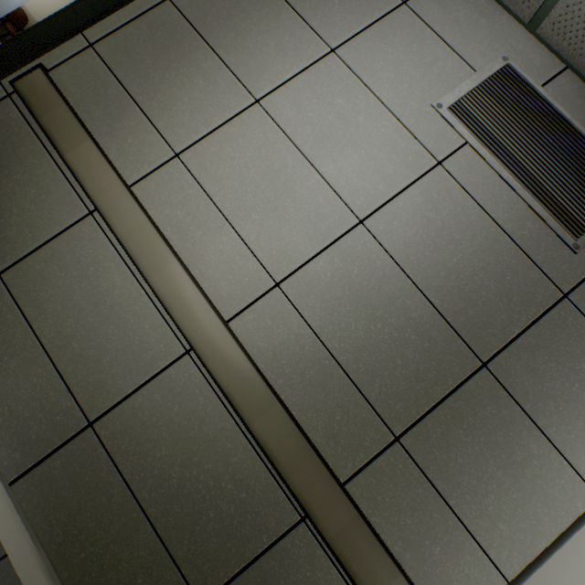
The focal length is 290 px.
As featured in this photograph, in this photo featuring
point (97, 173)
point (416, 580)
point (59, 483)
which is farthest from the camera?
point (97, 173)

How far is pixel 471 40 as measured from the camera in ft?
4.99

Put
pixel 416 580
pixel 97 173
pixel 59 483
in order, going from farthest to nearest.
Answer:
1. pixel 97 173
2. pixel 59 483
3. pixel 416 580

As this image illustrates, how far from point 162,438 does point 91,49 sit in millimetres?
1980

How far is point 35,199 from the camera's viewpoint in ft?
4.59

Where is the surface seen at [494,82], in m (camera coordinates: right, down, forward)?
(1.01, -1.05, 1.47)

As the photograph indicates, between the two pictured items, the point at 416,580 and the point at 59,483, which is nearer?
the point at 416,580

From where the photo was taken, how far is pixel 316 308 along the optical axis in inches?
50.9

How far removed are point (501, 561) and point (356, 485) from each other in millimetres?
602

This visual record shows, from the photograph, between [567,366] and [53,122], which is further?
[53,122]

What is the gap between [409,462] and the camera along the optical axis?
3.88 ft

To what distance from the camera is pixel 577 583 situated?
3.54ft

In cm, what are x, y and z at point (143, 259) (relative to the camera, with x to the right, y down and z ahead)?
(-66, -15, 129)

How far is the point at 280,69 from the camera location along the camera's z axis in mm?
1505

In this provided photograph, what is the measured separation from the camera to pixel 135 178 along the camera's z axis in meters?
1.41

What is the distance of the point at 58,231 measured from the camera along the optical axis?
4.50 feet

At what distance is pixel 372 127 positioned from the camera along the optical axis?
144 cm

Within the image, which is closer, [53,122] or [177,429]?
[177,429]

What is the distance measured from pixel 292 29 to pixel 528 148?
1.34 metres

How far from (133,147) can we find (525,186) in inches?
74.2

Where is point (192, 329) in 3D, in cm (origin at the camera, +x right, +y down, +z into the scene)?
(-42, 16, 124)

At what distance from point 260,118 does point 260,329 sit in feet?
3.43

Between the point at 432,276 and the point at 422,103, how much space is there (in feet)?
2.90
